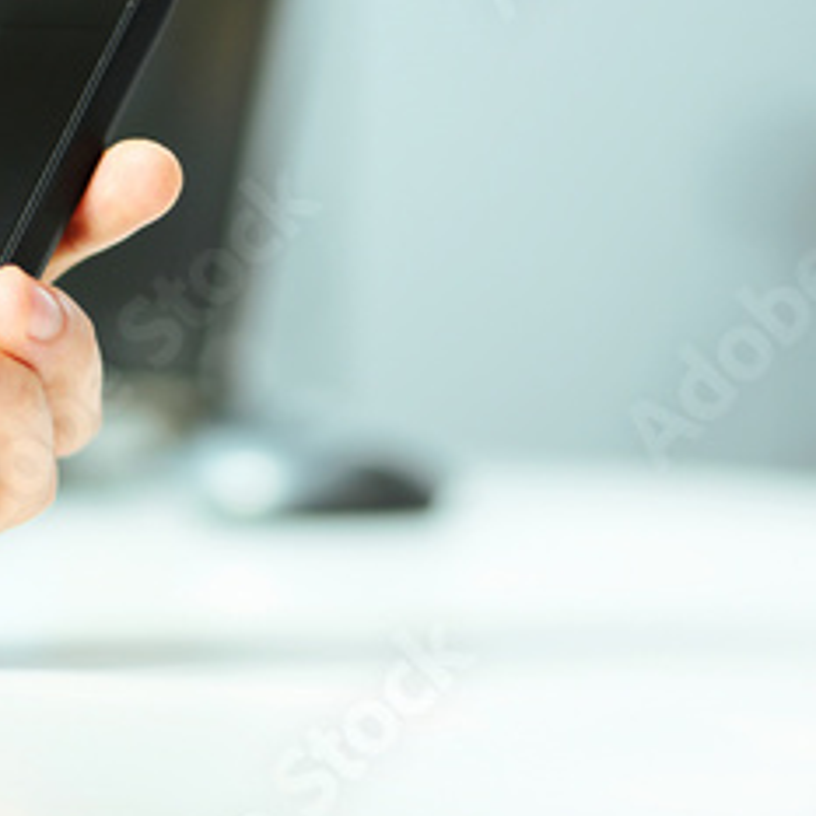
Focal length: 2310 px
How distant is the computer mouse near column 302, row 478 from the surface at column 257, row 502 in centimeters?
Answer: Around 2.1 cm, point to point.
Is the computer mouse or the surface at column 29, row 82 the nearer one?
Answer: The surface at column 29, row 82 is nearer.
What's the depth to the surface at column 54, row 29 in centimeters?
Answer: It's about 54.2 cm away.
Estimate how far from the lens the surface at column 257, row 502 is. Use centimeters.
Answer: About 86.6 cm from the camera.
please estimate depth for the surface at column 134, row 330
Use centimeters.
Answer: About 90.1 cm.
